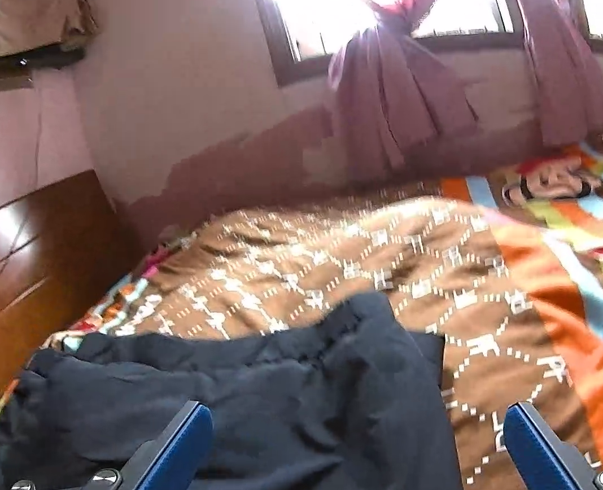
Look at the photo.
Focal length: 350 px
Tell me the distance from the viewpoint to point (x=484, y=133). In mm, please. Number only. 1054
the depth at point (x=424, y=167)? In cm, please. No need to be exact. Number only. 110
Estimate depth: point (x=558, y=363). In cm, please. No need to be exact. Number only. 23
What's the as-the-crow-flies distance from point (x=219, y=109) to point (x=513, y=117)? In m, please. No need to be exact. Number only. 1.07
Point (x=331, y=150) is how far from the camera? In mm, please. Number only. 1220
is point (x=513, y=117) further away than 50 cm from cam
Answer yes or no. Yes
